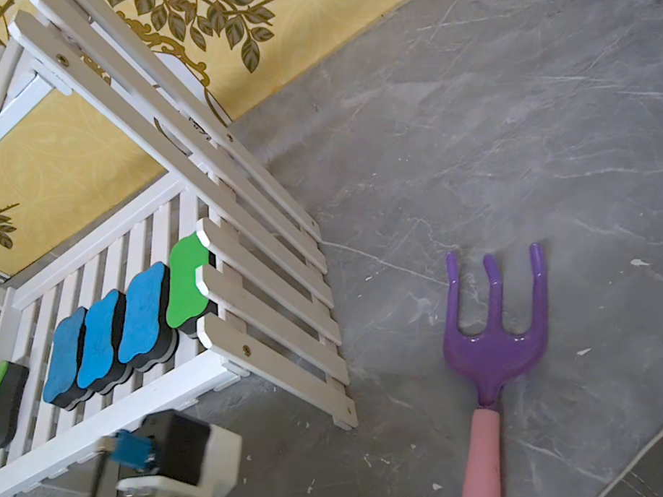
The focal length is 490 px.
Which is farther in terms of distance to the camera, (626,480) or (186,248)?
(186,248)

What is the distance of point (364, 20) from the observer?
68.5 cm

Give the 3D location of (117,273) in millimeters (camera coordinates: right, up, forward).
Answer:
(-184, -21, 417)

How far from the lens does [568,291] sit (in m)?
0.345

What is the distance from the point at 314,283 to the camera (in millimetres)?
430

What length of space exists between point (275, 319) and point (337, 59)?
1.341 feet

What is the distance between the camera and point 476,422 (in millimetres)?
315

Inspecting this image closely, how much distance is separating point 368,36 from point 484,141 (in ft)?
0.828

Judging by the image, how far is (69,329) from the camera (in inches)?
14.80

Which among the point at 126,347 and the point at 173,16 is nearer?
the point at 126,347

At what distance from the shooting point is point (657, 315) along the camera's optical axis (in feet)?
1.013

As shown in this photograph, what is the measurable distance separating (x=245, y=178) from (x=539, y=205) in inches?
9.47

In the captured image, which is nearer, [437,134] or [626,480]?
[626,480]

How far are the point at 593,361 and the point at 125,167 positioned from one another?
0.721 metres

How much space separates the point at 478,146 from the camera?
452 mm

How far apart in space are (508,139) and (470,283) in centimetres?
13.3

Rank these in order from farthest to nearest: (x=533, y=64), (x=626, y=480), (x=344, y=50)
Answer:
1. (x=344, y=50)
2. (x=533, y=64)
3. (x=626, y=480)

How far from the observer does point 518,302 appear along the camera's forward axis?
359 millimetres

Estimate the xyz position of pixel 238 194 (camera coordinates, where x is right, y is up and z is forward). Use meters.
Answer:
(-0.073, 0.038, 0.389)

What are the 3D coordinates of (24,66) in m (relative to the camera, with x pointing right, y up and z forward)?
(-0.162, 0.088, 0.264)

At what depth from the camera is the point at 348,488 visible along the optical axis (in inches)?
13.87

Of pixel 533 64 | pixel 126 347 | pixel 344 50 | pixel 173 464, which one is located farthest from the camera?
pixel 344 50

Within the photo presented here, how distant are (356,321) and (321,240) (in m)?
0.102
